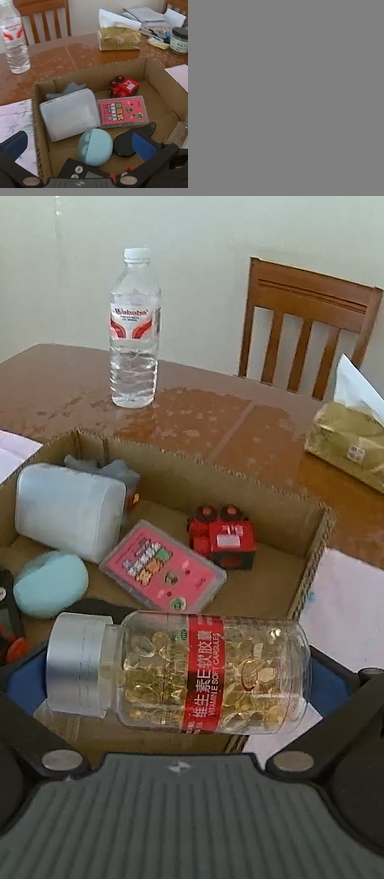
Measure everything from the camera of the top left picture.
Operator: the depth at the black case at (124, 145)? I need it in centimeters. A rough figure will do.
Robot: 23 centimeters or so.
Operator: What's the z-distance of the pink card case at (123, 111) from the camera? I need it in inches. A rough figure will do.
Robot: Somewhere near 11 inches.
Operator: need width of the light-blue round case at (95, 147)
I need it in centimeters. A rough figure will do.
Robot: Best guess: 5 centimeters.
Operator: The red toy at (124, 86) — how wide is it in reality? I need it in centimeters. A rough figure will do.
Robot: 6 centimeters wide.
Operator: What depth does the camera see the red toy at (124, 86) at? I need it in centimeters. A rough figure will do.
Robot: Around 31 centimeters.
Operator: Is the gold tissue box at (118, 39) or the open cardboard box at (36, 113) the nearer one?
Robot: That's the open cardboard box.
